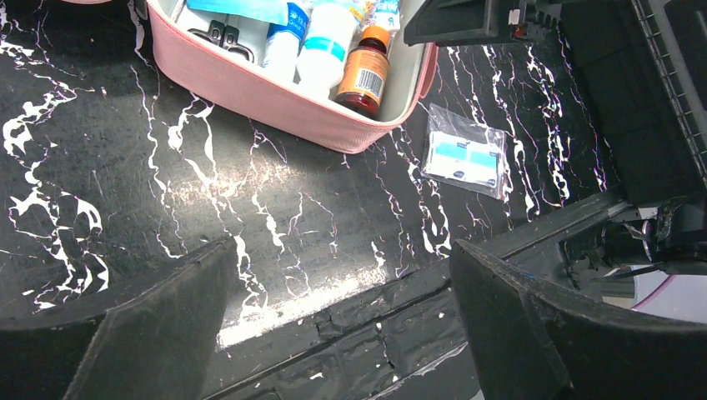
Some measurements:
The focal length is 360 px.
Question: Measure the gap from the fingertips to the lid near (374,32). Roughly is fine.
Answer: 289 mm

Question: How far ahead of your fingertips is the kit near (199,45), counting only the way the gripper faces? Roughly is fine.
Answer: 164 mm

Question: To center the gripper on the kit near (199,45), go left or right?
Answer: left

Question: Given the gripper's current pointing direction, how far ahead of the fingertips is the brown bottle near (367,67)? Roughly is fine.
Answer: 236 mm

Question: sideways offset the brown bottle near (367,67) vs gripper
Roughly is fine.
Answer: 22 mm to the right

